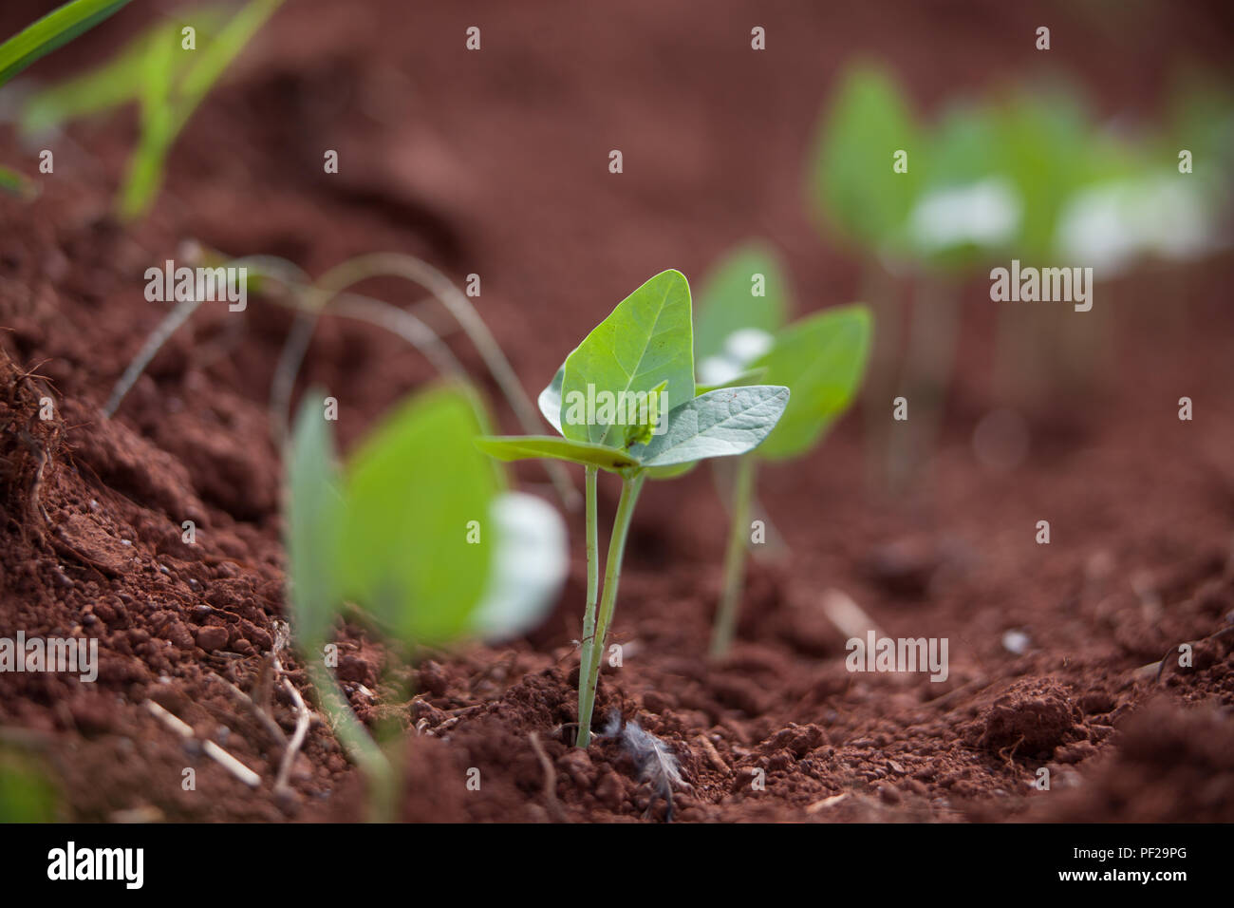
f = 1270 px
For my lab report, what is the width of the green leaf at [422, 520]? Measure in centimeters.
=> 2.3
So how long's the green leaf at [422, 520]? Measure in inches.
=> 1.5
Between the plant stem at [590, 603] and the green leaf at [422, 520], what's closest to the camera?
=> green leaf
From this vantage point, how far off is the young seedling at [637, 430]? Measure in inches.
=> 8.8
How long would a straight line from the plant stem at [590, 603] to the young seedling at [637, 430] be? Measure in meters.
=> 0.033
